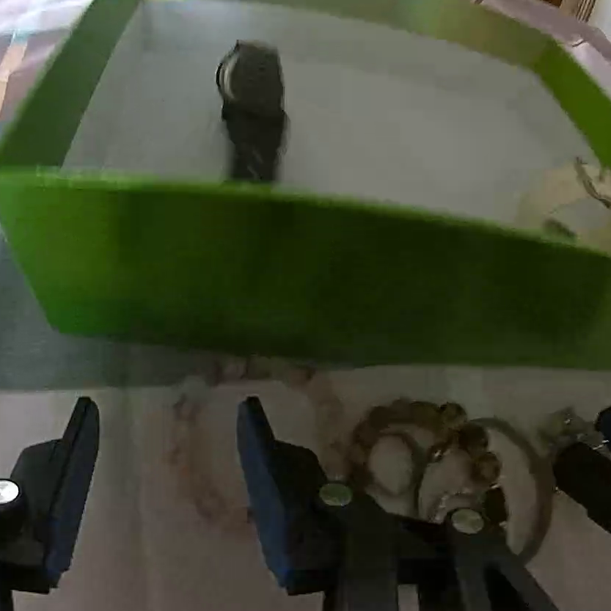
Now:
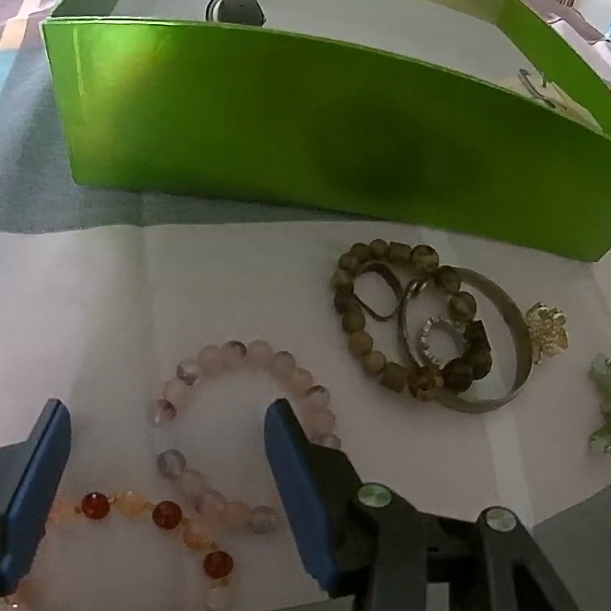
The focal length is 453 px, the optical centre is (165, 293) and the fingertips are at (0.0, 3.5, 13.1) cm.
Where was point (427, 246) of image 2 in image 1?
[456, 404]
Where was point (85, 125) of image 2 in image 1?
[55, 288]
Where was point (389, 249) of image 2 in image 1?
[412, 408]
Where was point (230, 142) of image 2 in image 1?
[226, 294]
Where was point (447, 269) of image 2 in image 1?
[474, 426]
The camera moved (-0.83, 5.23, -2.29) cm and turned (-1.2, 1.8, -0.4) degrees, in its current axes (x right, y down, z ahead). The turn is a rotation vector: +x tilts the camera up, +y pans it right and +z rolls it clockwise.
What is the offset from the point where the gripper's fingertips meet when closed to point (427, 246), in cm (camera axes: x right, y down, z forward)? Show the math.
Same point in image 1: (456, 404)
Lens distortion: too large to triangulate
Estimated depth ≈ 14.9 cm
Right of the camera ≈ 9.9 cm
Down from the camera ≈ -1.8 cm
From the fingertips = (right, down, depth) - fingertips = (9.9, -1.8, 14.9) - (0.0, 3.5, 13.1) = (9.9, -5.3, 1.8) cm
Between the fingers? no
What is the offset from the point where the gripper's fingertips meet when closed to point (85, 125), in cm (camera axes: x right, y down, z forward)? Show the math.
Same point in image 1: (55, 288)
Lens distortion: small
Without the rotation = (55, 288) rotated by (1.2, -1.8, 0.4) degrees = (40, 278)
Parallax in y = 278 - 125 = 153 px
Pixels from centre = 278 - 293 = -15 px
Depth = (focal length · move down - pixels from centre · move ahead) / parallax = (453 · 5.23 - (-15) · (-2.29)) / 153 = (2369.19 - 34.35) / 153 = 2334.84 / 153 = 15.3 cm
Right of the camera ≈ -2.9 cm
Down from the camera ≈ -6.1 cm
From the fingertips = (right, down, depth) - fingertips = (-2.9, -6.1, 15.3) - (0.0, 3.5, 13.1) = (-2.9, -9.6, 2.2) cm
Between the fingers? no
